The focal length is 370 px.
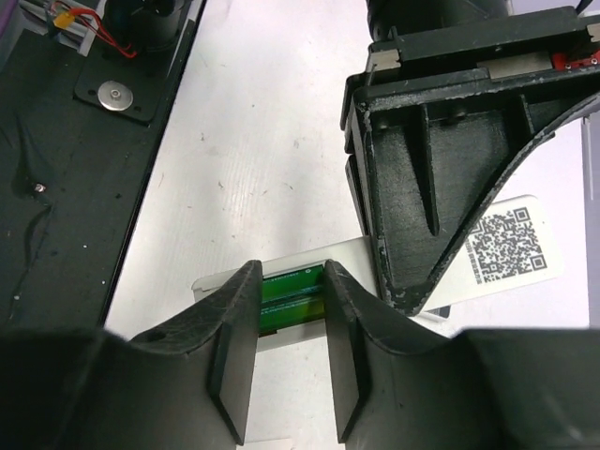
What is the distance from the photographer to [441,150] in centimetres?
14.0

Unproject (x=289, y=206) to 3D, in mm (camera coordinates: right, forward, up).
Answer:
(-10, 404, 19)

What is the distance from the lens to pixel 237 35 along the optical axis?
41.7 cm

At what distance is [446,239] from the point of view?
138mm

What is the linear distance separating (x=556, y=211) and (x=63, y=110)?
0.710 meters

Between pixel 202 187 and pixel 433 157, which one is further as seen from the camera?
pixel 202 187

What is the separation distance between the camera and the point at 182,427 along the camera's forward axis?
6.0cm

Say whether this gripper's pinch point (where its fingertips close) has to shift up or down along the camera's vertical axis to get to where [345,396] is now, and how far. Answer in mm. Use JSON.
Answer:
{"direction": "down", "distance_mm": 24}

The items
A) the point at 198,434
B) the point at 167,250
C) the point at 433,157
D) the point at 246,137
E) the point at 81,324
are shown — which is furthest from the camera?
the point at 246,137

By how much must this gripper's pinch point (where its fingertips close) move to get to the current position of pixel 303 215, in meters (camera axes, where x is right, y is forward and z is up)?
(0.009, 0.260, 0.028)

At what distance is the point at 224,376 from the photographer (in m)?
0.080

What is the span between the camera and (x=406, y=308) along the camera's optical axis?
138 millimetres

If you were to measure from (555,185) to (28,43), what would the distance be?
75.0 centimetres

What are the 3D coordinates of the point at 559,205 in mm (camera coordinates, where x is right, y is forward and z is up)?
(444, 621, 31)

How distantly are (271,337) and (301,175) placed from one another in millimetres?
290

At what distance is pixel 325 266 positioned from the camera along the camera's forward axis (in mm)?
141

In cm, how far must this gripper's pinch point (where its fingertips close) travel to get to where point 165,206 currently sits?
23.8

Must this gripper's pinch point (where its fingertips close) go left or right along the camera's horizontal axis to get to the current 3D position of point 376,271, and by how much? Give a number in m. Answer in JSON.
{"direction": "right", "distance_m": 0.034}

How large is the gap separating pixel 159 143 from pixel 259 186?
107mm

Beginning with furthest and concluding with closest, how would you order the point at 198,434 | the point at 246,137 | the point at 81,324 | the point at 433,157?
the point at 246,137, the point at 81,324, the point at 433,157, the point at 198,434

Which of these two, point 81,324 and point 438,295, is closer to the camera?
point 438,295

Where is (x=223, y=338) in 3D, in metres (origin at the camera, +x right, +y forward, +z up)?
(-0.016, 0.080, -0.025)

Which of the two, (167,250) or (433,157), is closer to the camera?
(433,157)

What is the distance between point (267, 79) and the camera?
42.3 cm

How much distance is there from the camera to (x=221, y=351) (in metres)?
0.077

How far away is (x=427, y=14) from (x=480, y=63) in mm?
32

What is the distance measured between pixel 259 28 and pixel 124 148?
216mm
